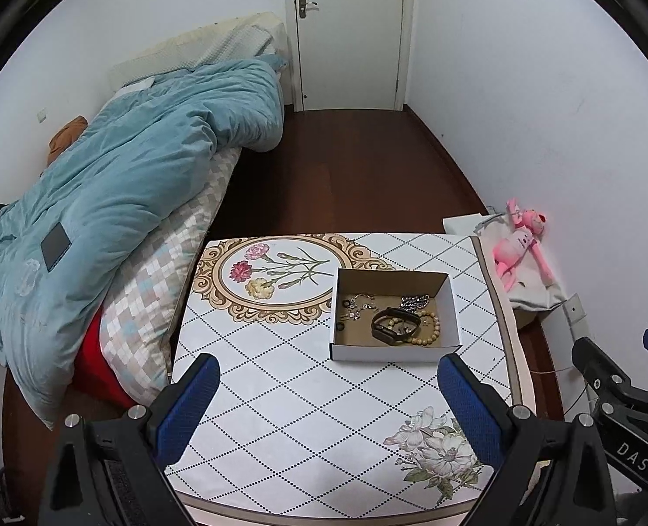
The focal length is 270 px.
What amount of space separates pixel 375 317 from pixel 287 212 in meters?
0.931

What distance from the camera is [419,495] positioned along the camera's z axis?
0.800 feet

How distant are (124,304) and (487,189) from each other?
1.385 m

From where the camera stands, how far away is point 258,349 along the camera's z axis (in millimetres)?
389

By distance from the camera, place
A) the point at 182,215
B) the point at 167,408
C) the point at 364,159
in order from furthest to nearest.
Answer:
1. the point at 364,159
2. the point at 182,215
3. the point at 167,408

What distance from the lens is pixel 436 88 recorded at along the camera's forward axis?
1.362 meters

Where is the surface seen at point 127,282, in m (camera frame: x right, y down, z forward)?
(-0.383, 0.032, 0.421)

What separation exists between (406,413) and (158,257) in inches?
20.87

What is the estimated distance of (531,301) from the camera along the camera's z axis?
0.648 m

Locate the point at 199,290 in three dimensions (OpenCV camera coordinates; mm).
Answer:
(-230, 48, 455)

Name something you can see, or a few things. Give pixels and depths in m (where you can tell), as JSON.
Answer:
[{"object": "black wristband", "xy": [395, 325], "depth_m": 0.405}, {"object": "blue quilt", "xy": [115, 190], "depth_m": 0.401}, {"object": "small open cardboard box", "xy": [448, 301], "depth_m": 0.367}, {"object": "white door", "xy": [350, 41]}, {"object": "patterned table", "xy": [306, 400], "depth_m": 0.342}, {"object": "wooden bead bracelet", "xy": [432, 327]}]

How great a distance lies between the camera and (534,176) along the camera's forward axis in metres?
0.719

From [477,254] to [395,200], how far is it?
2.735ft

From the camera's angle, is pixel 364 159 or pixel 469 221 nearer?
pixel 469 221

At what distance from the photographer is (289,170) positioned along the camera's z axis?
143.9cm

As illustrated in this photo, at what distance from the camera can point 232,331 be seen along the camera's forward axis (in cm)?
40.7

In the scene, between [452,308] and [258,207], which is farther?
[258,207]

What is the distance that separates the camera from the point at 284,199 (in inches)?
50.76
